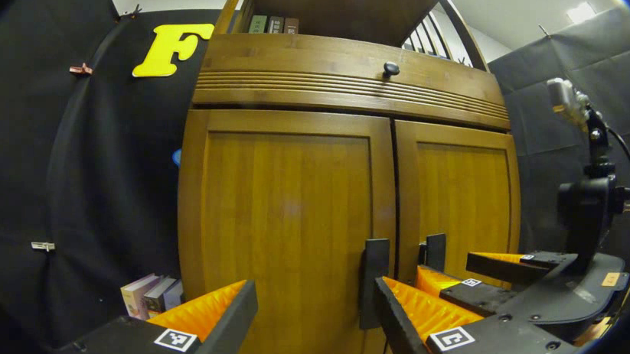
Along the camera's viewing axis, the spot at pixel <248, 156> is 30 centimeters out.
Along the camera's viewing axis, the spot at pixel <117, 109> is 61 centimeters out.
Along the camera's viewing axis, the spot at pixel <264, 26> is 57 centimeters out.
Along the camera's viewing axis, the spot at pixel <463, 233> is 32 centimeters out.
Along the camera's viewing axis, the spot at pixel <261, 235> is 29 centimeters out.
